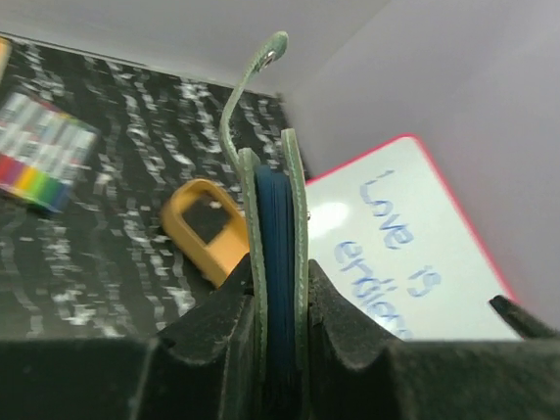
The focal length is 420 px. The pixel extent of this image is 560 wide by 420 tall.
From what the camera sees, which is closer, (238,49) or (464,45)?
(464,45)

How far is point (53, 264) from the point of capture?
465 mm

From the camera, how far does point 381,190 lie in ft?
2.28

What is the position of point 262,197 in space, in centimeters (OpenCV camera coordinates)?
(-0.4, -0.3, 10.4)

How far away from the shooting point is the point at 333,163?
0.92 metres

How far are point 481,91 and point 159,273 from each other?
0.59m

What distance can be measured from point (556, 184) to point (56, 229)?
2.286 ft

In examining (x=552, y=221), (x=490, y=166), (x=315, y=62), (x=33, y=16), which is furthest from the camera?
(x=315, y=62)

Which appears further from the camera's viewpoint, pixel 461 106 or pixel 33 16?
pixel 461 106

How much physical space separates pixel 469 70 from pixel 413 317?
16.89 inches

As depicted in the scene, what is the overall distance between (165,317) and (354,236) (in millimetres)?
319

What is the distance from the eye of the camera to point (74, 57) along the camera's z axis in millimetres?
621

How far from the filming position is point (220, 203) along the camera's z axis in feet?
2.09

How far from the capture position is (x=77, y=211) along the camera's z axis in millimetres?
512

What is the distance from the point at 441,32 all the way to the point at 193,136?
475mm

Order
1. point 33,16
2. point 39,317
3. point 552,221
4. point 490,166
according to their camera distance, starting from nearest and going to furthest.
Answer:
point 39,317, point 33,16, point 552,221, point 490,166

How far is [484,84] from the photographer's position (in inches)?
27.61

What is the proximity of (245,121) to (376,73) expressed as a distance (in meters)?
0.28

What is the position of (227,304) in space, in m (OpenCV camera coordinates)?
(-0.012, 0.022, 0.099)

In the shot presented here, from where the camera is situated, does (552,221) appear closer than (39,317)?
No

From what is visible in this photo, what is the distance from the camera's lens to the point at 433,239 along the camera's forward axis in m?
0.68

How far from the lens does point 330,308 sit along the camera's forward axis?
96 mm

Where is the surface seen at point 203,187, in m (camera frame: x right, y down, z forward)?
(-0.112, -0.033, 0.621)
